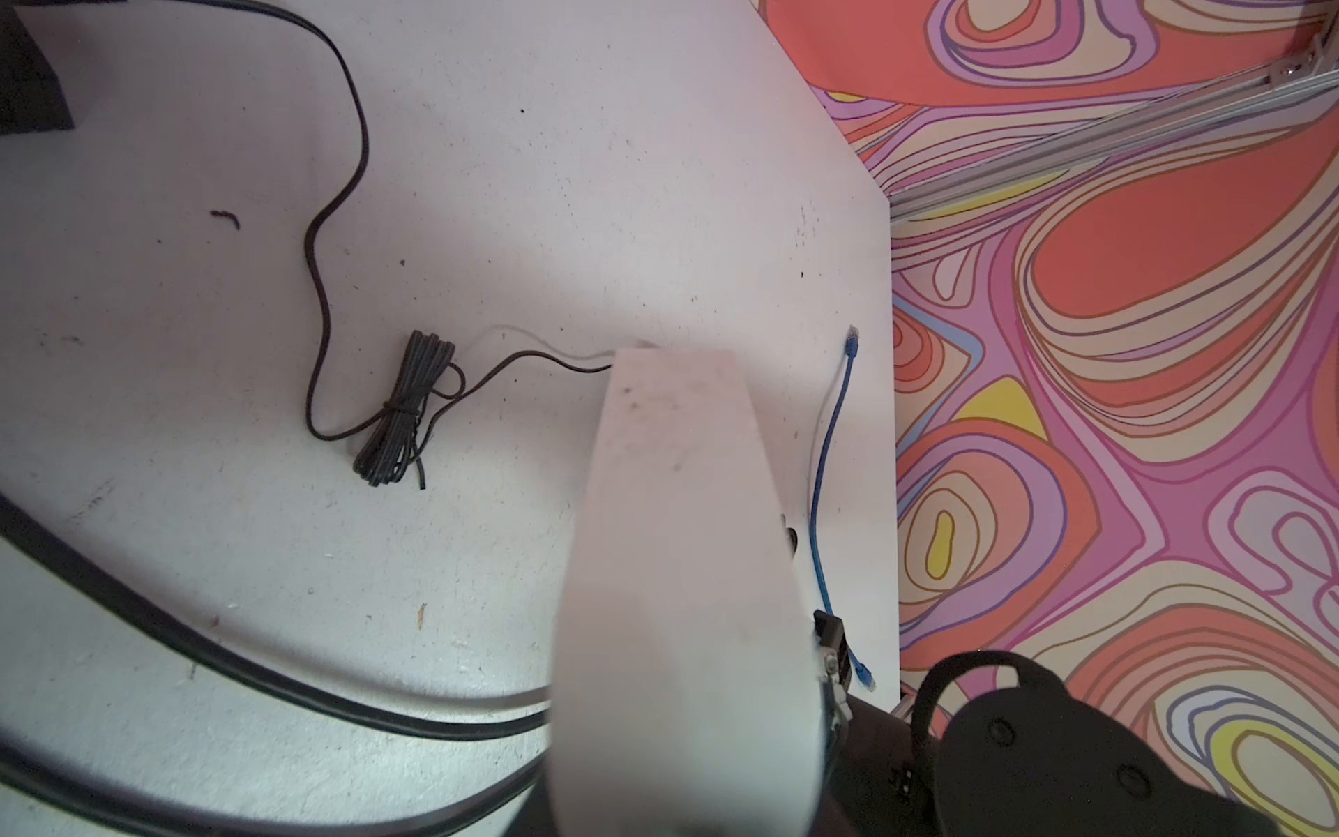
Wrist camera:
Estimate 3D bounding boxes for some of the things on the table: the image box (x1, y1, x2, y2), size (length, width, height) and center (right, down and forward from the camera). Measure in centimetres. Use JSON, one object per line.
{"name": "bundled black cable", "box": [354, 330, 464, 488], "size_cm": [6.0, 2.3, 1.6], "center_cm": [-10.9, -0.3, 19.7]}

